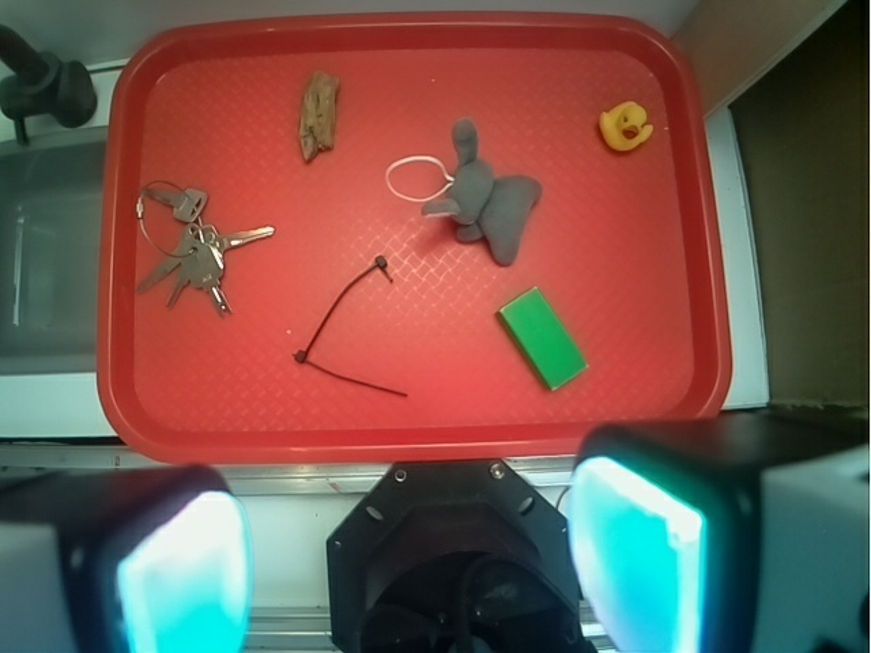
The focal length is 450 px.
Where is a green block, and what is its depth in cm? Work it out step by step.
Location: (543, 338)
Edges: (515, 298), (569, 379)
Size in pixels = √((569 - 515)² + (379 - 298)²) = 97 px
Real size ≈ 6.3 cm
Depth = focal length · real size / size in pixels = 450 · 6.3 / 97 = 29.2 cm
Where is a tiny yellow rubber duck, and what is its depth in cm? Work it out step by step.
Location: (626, 127)
Edges: (603, 138), (647, 116)
Size in pixels = √((647 - 603)² + (138 - 116)²) = 49 px
Real size ≈ 3.3 cm
Depth = focal length · real size / size in pixels = 450 · 3.3 / 49 = 30.3 cm
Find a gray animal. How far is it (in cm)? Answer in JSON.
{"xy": [493, 206], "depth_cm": 27.3}
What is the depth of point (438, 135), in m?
0.31
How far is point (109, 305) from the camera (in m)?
0.29
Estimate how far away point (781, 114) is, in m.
0.27
